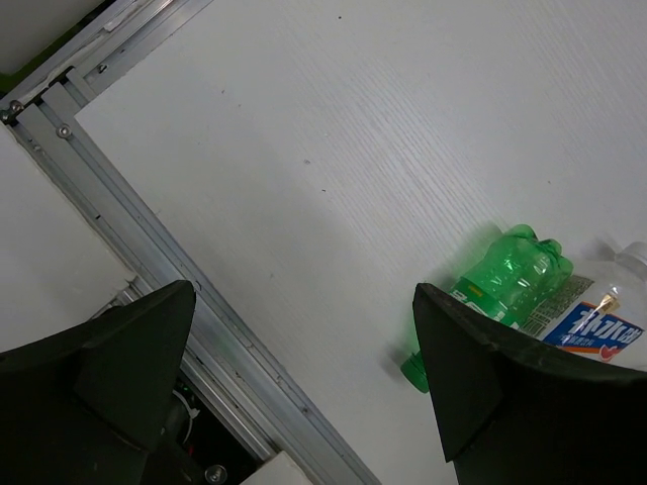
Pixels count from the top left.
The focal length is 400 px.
Sweeping right in the camera image, does the gripper travel away from or toward the green bottle at [522, 270]? Return JSON.
Answer:
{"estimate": "toward"}
To slide the green bottle at [522, 270] to the horizontal centre of the photo, which way should it move, right or left? Return JSON.
Answer:
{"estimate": "left"}
